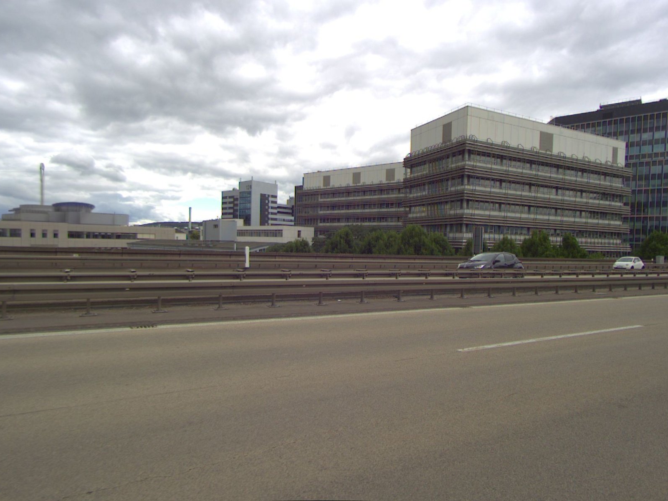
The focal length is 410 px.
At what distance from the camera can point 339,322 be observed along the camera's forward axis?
8316 millimetres

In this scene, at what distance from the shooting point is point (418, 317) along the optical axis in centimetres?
904

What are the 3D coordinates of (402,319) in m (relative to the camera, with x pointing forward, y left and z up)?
(8.84, -1.46, -1.42)

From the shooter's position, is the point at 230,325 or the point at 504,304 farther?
the point at 504,304

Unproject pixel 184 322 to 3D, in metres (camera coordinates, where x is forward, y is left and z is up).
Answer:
(7.66, 2.82, -1.30)

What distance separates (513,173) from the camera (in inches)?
3162

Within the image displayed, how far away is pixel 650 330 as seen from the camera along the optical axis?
8407 millimetres

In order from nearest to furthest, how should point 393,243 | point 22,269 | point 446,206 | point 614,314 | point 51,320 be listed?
point 51,320 → point 22,269 → point 614,314 → point 393,243 → point 446,206

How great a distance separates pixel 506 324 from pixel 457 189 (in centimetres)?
7201

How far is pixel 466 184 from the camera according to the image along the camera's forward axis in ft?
250

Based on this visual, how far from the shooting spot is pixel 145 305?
889 centimetres

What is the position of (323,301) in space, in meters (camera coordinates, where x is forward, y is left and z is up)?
(10.63, 0.27, -1.26)

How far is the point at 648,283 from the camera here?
67.3ft

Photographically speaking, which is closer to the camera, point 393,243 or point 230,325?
point 230,325

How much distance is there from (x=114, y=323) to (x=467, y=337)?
20.7 feet

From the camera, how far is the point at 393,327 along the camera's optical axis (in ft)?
25.6

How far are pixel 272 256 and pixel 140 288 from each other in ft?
55.8

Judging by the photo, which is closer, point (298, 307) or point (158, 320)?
point (158, 320)

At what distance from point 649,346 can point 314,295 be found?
7.31m

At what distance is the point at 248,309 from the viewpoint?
29.6ft

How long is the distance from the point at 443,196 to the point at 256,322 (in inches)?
2979

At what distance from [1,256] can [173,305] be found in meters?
4.78

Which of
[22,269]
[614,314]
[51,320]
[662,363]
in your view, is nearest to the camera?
[662,363]
